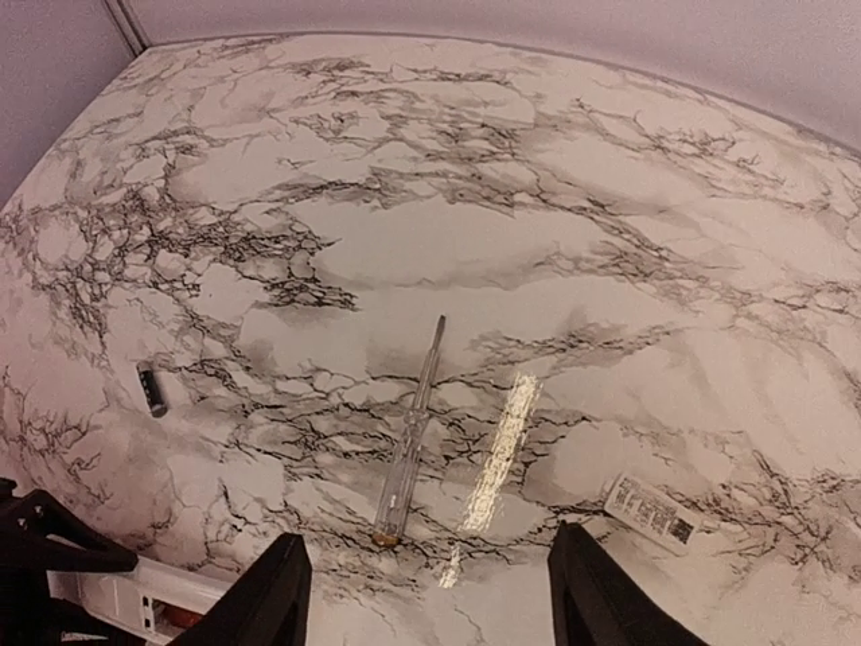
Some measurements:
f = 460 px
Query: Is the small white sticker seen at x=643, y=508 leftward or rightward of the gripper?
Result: Right
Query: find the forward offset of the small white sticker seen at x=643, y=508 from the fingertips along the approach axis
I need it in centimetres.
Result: 7.8 cm
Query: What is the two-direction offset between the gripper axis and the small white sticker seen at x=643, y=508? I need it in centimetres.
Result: Right: 11.1 cm and down: 8.8 cm
